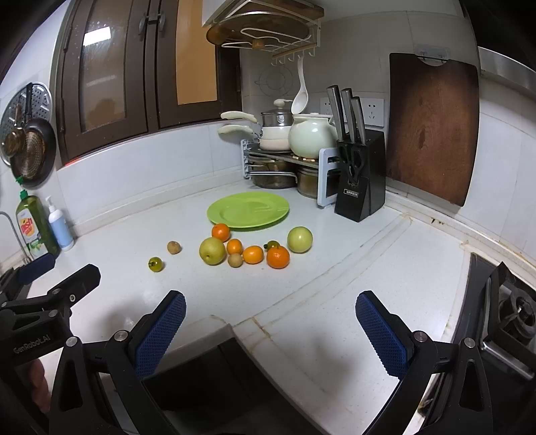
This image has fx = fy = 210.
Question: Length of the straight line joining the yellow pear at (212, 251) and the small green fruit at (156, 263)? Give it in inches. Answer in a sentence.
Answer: The distance of the yellow pear at (212, 251) from the small green fruit at (156, 263) is about 4.7 inches.

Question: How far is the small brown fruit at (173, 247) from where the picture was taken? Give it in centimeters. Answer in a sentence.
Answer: The small brown fruit at (173, 247) has a depth from the camera of 40.1 centimeters.

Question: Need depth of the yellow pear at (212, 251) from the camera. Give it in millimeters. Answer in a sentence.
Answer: Seen from the camera, the yellow pear at (212, 251) lies at a depth of 359 millimeters.

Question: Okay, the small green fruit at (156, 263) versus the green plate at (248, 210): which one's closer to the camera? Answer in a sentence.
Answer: Between the small green fruit at (156, 263) and the green plate at (248, 210), the one more in the foreground is the small green fruit.

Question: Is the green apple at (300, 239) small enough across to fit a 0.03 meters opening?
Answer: nope

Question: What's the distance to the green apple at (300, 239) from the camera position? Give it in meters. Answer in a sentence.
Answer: From where the picture was taken, the green apple at (300, 239) is about 0.378 meters away.

